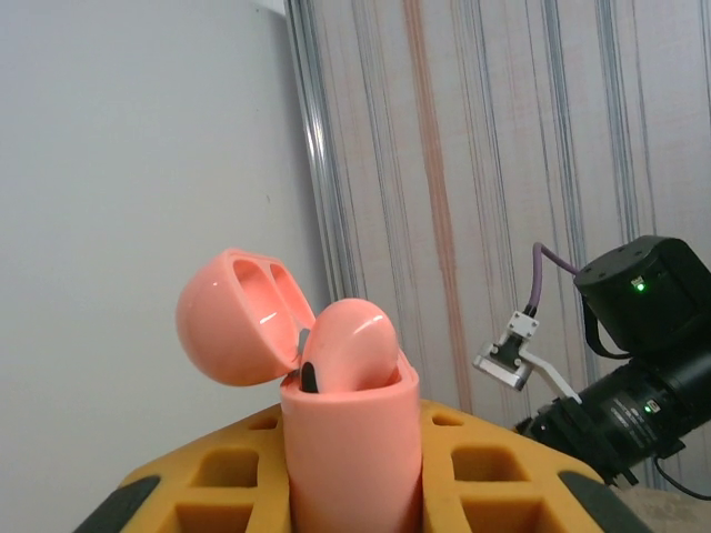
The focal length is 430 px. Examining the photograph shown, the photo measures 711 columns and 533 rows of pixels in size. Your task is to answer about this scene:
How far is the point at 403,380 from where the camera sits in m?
0.06

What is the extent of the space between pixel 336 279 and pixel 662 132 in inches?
24.80

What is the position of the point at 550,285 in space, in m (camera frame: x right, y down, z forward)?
(0.337, 0.038, 0.729)

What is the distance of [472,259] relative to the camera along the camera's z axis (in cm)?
80.0

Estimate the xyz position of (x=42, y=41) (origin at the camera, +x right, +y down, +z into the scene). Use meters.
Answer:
(-0.411, -0.296, 0.571)

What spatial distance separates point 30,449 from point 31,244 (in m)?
0.26

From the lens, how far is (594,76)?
25.69 inches

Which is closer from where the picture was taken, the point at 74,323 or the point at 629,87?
the point at 74,323

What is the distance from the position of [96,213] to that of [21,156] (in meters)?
0.11

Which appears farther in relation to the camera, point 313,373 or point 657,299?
point 657,299

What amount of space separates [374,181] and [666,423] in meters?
0.69

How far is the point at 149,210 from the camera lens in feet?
2.23

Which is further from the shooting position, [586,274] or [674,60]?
[674,60]

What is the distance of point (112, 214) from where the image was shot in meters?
0.63

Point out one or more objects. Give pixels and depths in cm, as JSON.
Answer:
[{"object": "open pink charging case", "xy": [352, 455], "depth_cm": 5.6}]

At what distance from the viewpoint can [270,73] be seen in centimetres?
92.0

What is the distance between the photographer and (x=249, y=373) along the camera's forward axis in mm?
67

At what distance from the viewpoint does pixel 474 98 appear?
75.8 cm
